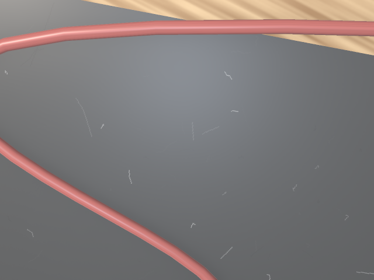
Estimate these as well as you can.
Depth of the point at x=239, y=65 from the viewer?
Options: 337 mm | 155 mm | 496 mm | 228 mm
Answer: 155 mm
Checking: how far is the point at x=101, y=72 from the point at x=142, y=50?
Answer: 20 mm
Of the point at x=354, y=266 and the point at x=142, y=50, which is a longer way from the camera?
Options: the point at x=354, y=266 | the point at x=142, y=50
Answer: the point at x=354, y=266
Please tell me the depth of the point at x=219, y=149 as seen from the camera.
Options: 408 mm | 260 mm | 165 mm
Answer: 165 mm
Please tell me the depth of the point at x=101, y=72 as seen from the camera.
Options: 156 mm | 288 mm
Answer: 156 mm
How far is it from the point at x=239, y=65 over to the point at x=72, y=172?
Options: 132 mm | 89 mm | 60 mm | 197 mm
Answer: 89 mm
